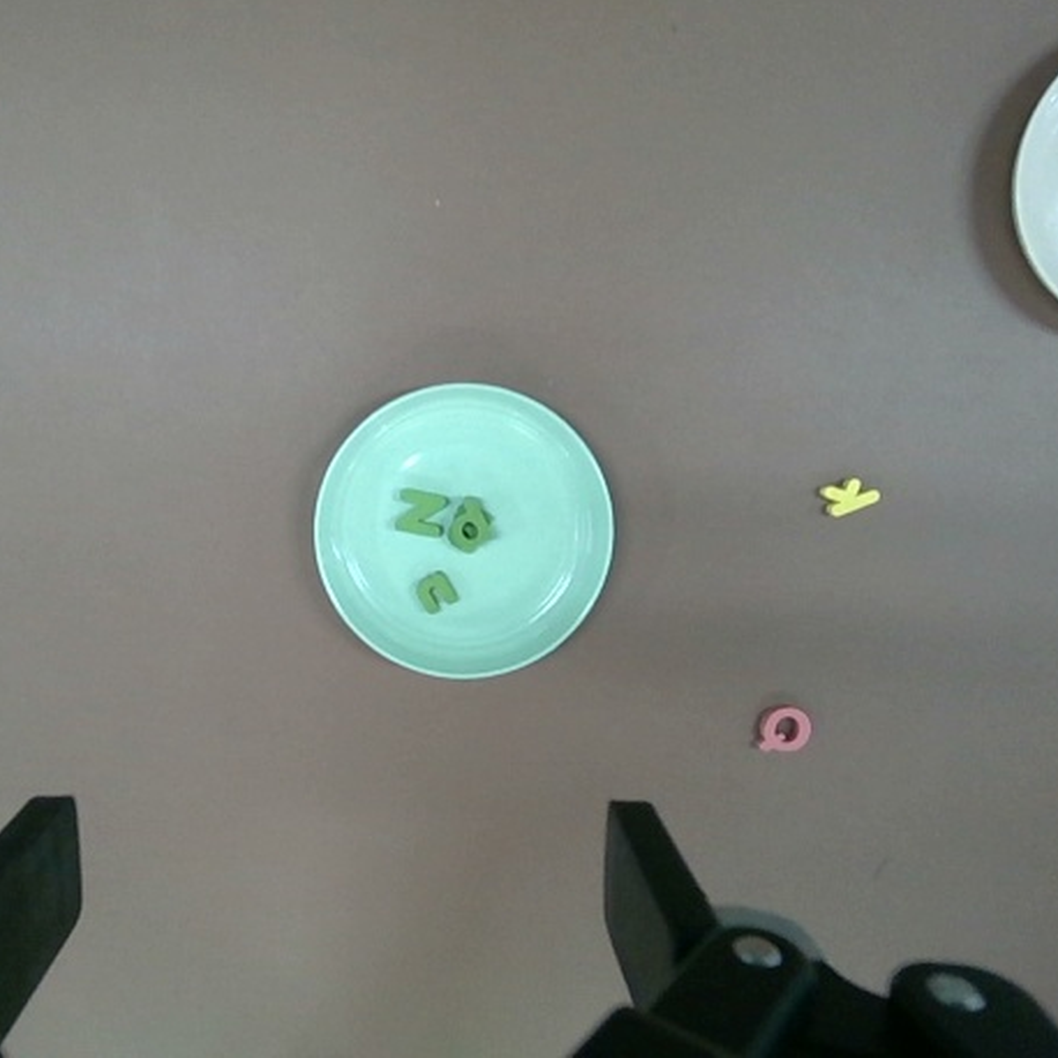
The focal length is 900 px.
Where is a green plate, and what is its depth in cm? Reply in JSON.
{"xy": [486, 444], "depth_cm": 61.2}
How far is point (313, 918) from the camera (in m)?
0.671
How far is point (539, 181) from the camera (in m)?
0.594
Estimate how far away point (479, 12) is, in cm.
58.1
